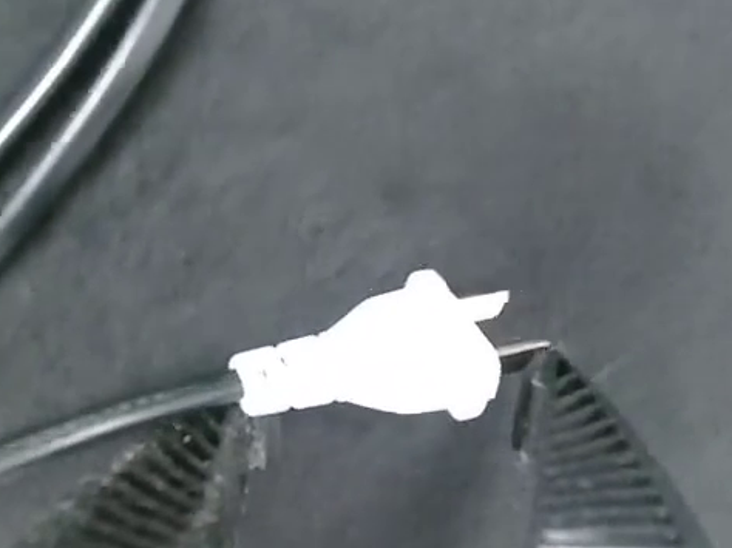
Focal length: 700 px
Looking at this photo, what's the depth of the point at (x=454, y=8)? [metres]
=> Estimated at 0.116 m.
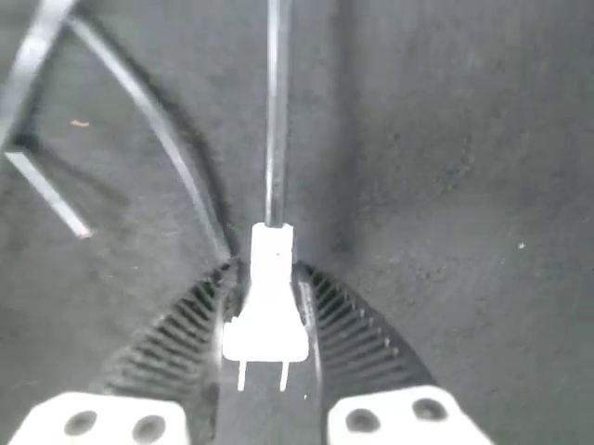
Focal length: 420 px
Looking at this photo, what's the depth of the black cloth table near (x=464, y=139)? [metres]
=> Estimated at 0.131 m.
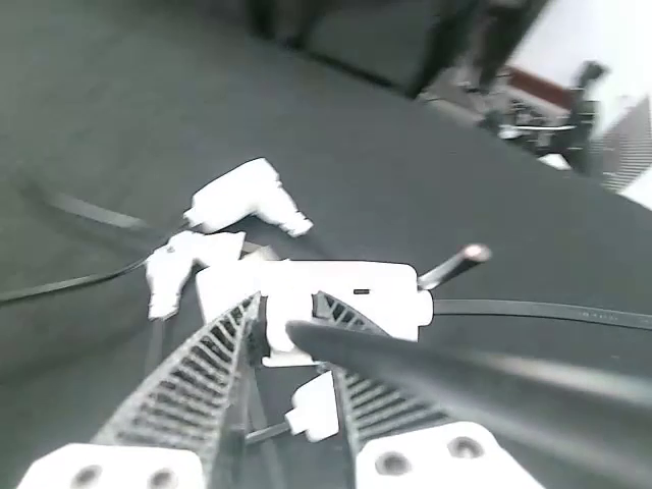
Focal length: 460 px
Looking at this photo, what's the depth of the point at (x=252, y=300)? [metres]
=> Estimated at 0.126 m.
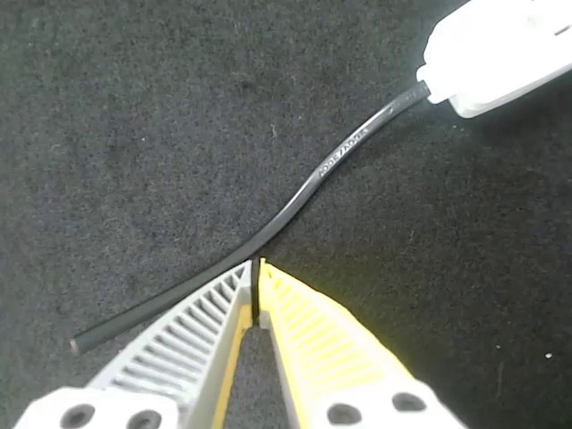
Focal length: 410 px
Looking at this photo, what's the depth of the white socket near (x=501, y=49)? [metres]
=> Estimated at 0.112 m.
